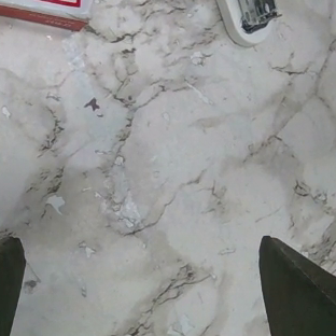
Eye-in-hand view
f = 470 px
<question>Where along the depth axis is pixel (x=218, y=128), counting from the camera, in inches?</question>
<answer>Approximately 9.7 in</answer>
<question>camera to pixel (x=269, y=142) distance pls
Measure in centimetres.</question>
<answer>Approximately 26.6 cm</answer>
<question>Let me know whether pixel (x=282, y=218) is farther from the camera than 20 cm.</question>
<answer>Yep</answer>
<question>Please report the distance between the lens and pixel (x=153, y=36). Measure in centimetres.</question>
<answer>Approximately 22.6 cm</answer>
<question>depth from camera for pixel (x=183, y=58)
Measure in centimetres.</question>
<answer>Approximately 23.5 cm</answer>
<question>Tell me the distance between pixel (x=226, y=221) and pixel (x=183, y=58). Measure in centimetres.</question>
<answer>Approximately 8.8 cm</answer>
